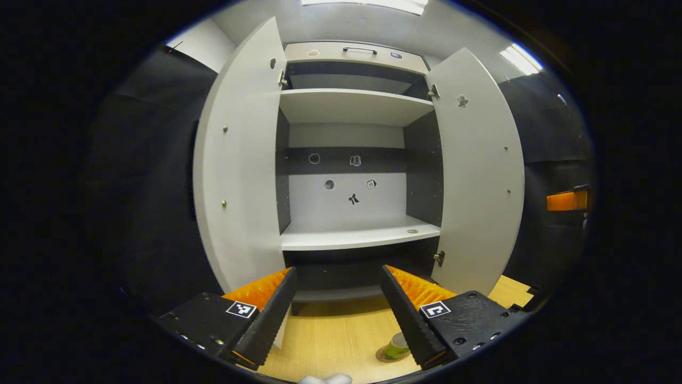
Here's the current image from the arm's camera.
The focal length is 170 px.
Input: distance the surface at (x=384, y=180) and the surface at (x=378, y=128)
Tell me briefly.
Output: Estimated: 26.2 cm.
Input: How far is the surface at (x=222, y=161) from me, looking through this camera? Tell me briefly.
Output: It's roughly 16.7 cm from the lens.
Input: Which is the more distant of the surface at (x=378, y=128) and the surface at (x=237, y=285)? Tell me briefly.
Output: Probably the surface at (x=378, y=128).
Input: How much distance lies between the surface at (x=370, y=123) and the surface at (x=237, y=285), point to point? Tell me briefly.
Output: approx 74.3 cm
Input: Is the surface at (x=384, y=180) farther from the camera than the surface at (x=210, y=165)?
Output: yep
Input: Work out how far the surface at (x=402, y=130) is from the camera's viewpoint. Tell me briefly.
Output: It's roughly 71.5 cm from the lens.
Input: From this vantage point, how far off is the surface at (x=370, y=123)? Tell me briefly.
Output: Roughly 67.2 cm from the viewpoint.
